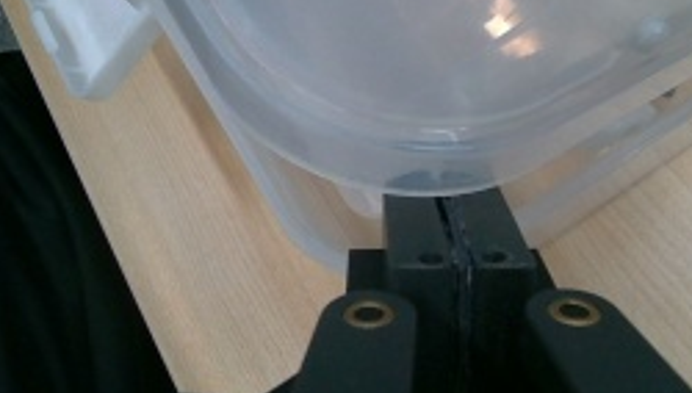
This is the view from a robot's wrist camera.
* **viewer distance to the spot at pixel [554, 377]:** 6.1 cm.
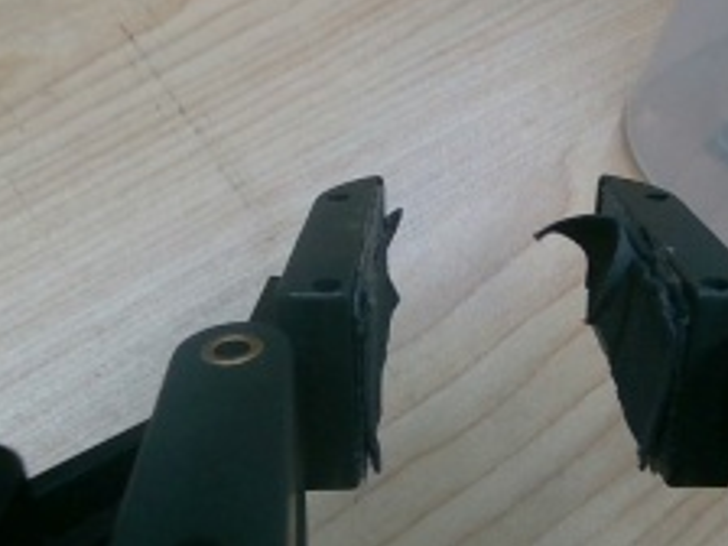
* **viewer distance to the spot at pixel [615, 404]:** 14.1 cm.
